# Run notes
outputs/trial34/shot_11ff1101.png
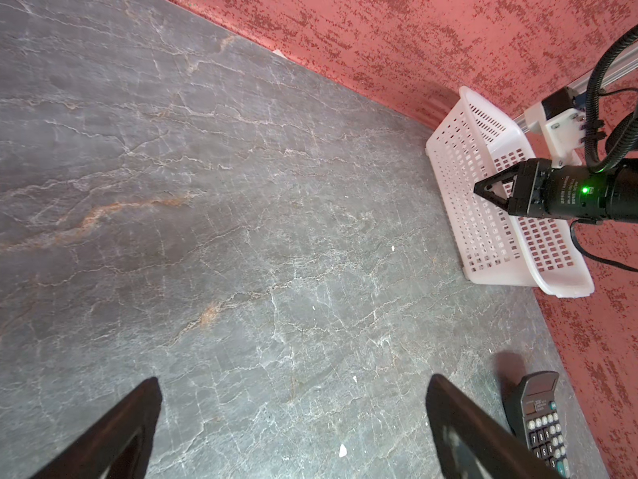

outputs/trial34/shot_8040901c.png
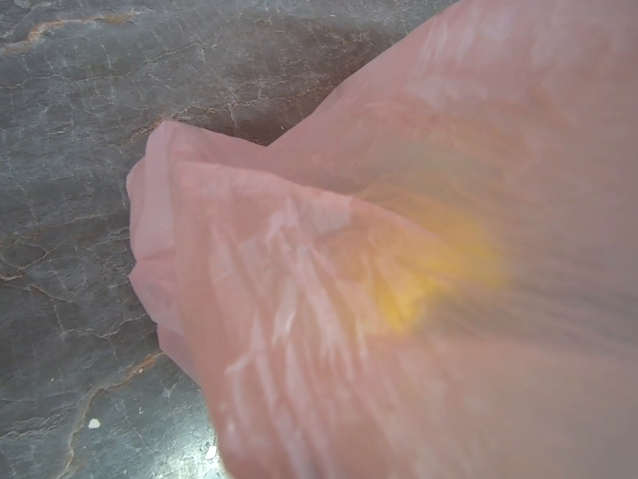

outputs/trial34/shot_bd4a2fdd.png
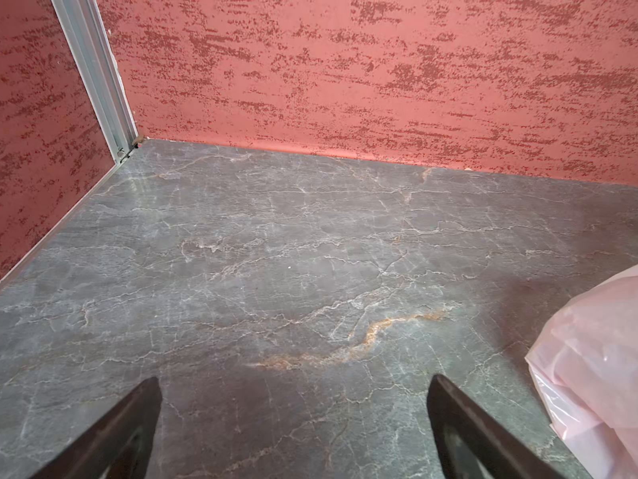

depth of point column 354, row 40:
348 millimetres
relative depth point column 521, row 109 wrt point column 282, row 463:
255 millimetres
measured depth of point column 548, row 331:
200 millimetres
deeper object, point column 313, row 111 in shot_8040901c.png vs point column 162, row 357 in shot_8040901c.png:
point column 313, row 111 in shot_8040901c.png
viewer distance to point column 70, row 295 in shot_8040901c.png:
173 millimetres
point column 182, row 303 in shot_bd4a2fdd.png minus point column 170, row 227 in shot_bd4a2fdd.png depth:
-57 millimetres
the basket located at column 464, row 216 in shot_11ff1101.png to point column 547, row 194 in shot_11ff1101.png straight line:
155 millimetres
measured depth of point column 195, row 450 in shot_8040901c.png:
185 millimetres
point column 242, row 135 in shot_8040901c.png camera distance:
245 millimetres
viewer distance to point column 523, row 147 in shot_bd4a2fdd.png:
451 millimetres
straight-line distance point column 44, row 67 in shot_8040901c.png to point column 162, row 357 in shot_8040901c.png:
233 millimetres
